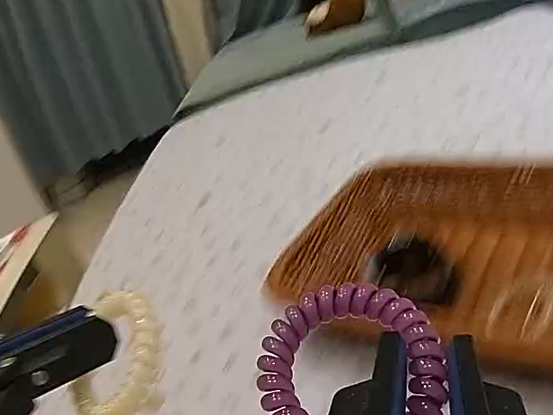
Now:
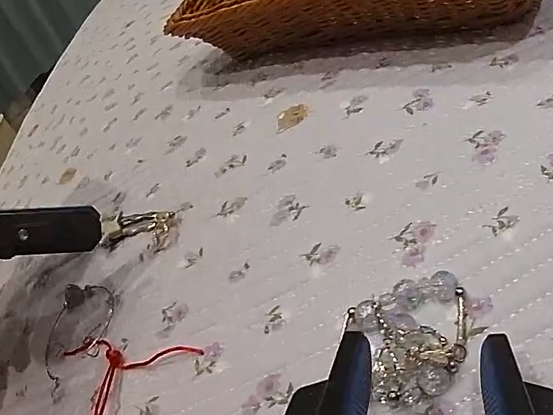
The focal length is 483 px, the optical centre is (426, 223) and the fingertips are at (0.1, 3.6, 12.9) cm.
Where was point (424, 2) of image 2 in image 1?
[535, 354]
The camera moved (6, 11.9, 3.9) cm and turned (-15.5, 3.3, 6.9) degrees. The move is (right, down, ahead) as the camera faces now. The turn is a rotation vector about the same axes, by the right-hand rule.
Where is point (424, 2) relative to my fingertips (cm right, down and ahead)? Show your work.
In image 1: (535, 354)
Lens distortion: too large to triangulate
Depth: about 24.9 cm
Right of the camera: about -0.1 cm
Down from the camera: about -12.3 cm
Offset = (right, down, depth) - fingertips = (-0.1, -12.3, 24.9) - (0.1, 3.6, 12.9) = (-0.2, -15.9, 12.0) cm
Between the fingers? no
